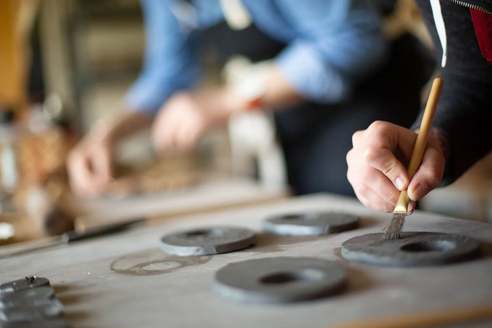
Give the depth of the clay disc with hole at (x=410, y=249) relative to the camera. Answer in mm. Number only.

718

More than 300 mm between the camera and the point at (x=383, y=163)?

yep

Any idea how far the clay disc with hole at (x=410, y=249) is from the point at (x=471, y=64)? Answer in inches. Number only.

11.0

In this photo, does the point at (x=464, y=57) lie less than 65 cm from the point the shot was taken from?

nope

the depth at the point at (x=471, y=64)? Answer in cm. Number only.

87.2

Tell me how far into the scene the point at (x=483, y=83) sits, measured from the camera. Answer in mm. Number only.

874

